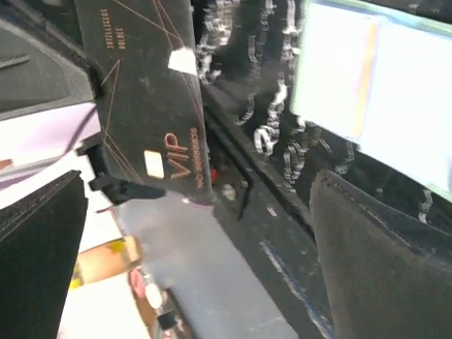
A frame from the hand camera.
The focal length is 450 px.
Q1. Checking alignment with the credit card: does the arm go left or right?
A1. left

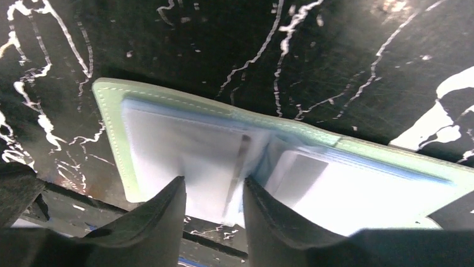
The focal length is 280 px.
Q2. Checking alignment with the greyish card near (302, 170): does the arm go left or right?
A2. right

